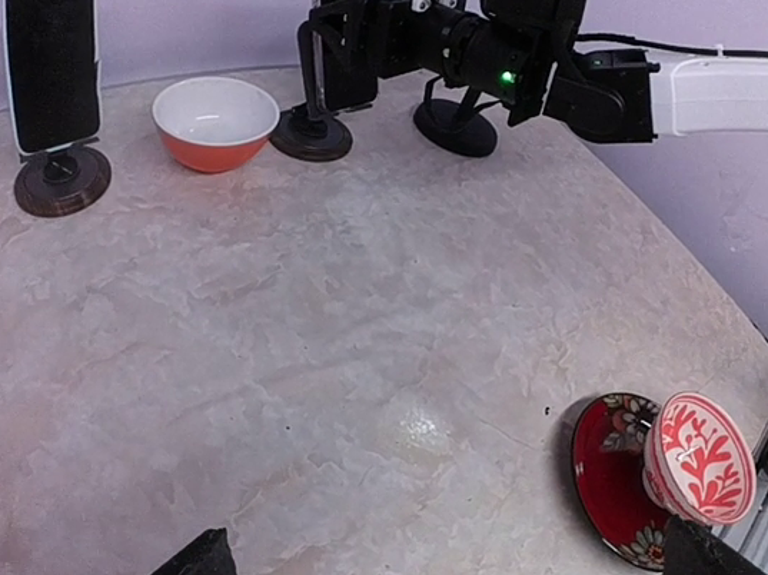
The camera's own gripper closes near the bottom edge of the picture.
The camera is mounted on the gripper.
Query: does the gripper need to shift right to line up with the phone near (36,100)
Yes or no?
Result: no
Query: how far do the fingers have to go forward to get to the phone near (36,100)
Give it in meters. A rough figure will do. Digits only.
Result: 0.24
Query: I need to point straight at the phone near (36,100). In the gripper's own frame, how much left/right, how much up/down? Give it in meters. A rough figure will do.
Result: 0.30 to the left and 0.11 up
